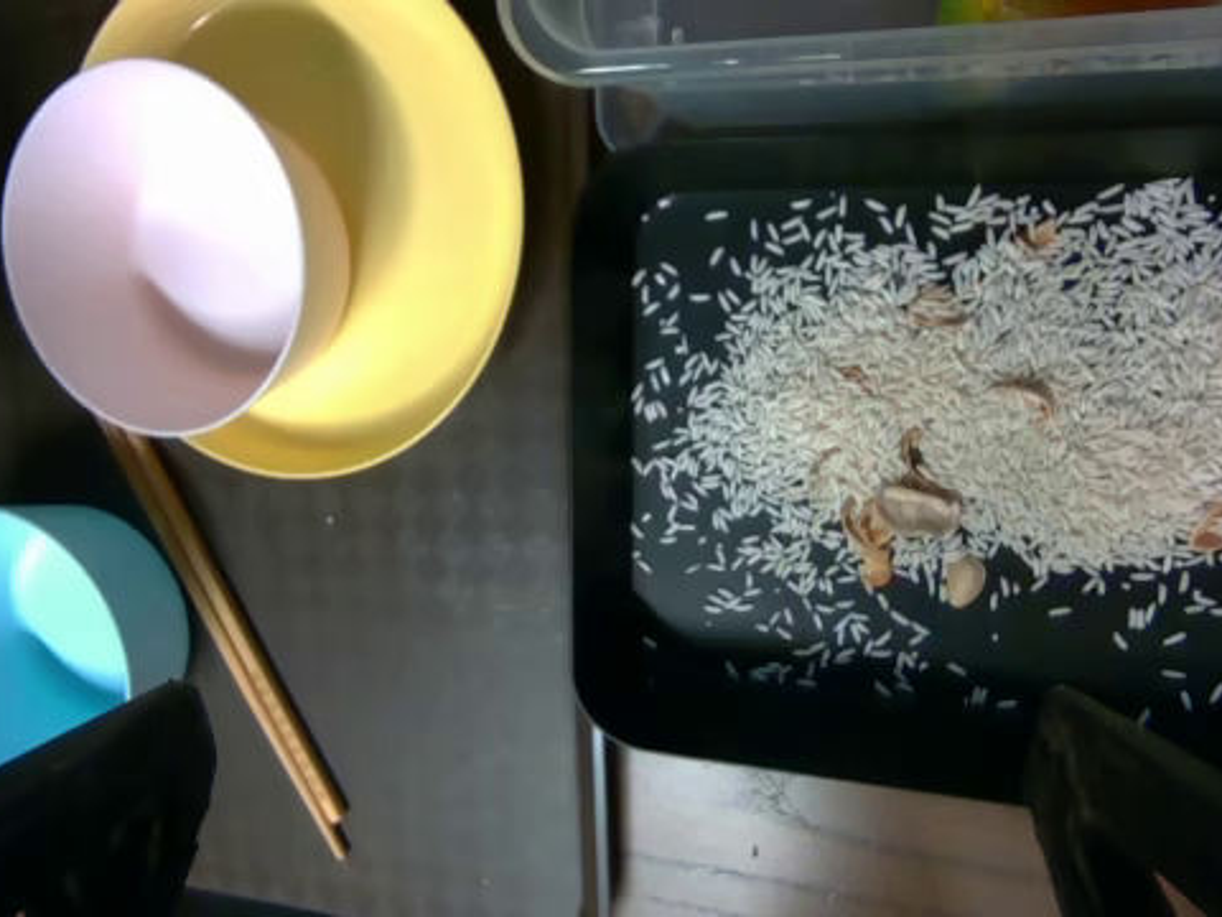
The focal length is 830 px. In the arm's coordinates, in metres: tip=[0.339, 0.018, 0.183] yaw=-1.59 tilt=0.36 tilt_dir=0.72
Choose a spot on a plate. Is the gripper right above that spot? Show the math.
Plate: at (365, 75)
Where the gripper would land: (752, 469)
Offset right in the image ~ -0.137 m
Offset up in the image ~ 0.133 m
Image right, in the arm's axes = (cos(yaw), sin(yaw)) = (cos(-1.59), sin(-1.59)) = (-0.019, -1.000)
Image up, in the arm's axes = (-sin(yaw), cos(yaw)) = (1.000, -0.019)
Move = offset right * image right + offset up * image up = -0.137 * (-0.019, -1.000) + 0.133 * (1.000, -0.019) = (0.136, 0.134) m
Goal = tip + move = (0.339, 0.018) + (0.136, 0.134) = (0.475, 0.152) m
Length of the move = sqrt(0.136**2 + 0.134**2) = 0.191 m
Lined up (within 0.02 m)? 0.191 >= 0.02, so no
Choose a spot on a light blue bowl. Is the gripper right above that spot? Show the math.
Light blue bowl: at (36, 594)
Where the gripper would land: (752, 469)
Offset right in the image ~ -0.318 m
Offset up in the image ~ -0.073 m
Image right, in the arm's axes = (cos(yaw), sin(yaw)) = (cos(-1.59), sin(-1.59)) = (-0.019, -1.000)
Image up, in the arm's axes = (-sin(yaw), cos(yaw)) = (1.000, -0.019)
Move = offset right * image right + offset up * image up = -0.318 * (-0.019, -1.000) + (-0.073) * (1.000, -0.019) = (-0.067, 0.319) m
Goal = tip + move = (0.339, 0.018) + (-0.067, 0.319) = (0.272, 0.337) m
Length of the move = sqrt((-0.067)**2 + 0.319**2) = 0.326 m
Lined up (within 0.02 m)? 0.326 >= 0.02, so no
